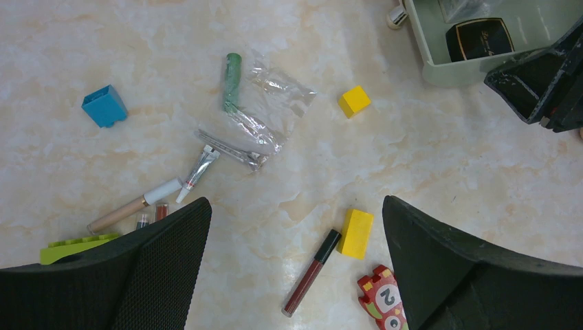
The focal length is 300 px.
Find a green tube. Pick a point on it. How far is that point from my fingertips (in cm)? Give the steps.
Where the fingertips would meet: pixel (296, 203), depth ≈ 14.9 cm
Green tube: pixel (234, 58), depth ≈ 34.4 cm
Ahead = object depth - fingertip depth = 34.4 - 14.9 = 19.5 cm
Right of the fingertips ≈ -7.2 cm
Down from the fingertips ≈ -14.3 cm
Total distance = √(ahead² + right² + down²) = √(19.5² + (-7.2)² + (-14.3)²) = 25.2 cm
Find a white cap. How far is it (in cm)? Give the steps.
Pixel: (164, 189)
Edges: (146, 200), (180, 181)
Size in pixels = √((180 - 146)² + (200 - 181)²) = 39 px
Actual size ≈ 4.1 cm
Depth = focal length × actual size / size in pixels = 300 × 4.1 / 39 = 31.5 cm
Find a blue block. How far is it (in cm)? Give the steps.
Pixel: (104, 106)
Edges: (90, 115), (120, 99)
Size in pixels = √((120 - 90)² + (115 - 99)²) = 34 px
Actual size ≈ 3.5 cm
Depth = focal length × actual size / size in pixels = 300 × 3.5 / 34 = 30.9 cm
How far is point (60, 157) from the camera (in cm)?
32.8
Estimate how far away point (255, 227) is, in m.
0.333
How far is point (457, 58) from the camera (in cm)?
34.6
